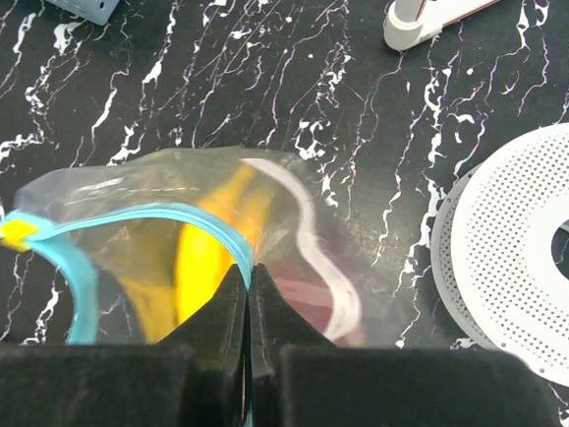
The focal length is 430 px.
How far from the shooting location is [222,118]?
0.441 meters

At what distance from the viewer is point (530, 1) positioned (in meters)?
0.433

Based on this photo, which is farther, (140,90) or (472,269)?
(140,90)

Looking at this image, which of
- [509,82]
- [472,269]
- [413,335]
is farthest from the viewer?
[509,82]

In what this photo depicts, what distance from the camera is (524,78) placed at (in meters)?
0.422

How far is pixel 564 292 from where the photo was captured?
32.7cm

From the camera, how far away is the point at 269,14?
1.493 ft

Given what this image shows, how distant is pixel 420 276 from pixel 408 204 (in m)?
0.069

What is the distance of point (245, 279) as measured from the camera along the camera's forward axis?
128 millimetres

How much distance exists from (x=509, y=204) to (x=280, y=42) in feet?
0.885

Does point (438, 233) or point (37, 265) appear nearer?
point (438, 233)

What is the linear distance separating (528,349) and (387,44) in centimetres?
30.3

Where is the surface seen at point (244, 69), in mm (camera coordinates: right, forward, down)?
(-43, 448, -151)

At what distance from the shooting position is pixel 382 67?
0.435 m

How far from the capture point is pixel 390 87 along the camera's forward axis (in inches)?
16.99

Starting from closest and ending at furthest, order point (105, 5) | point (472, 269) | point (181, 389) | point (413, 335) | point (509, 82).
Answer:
1. point (181, 389)
2. point (472, 269)
3. point (413, 335)
4. point (509, 82)
5. point (105, 5)

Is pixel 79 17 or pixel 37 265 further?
pixel 79 17

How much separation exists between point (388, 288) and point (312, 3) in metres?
0.303

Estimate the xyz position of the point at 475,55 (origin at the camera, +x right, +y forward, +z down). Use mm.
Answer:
(185, 429, -154)

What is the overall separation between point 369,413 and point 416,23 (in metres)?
0.414

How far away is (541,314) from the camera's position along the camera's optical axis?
12.89 inches

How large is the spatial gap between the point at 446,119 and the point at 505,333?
0.203 meters

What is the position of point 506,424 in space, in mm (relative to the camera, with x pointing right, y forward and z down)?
(16, 32, 15)
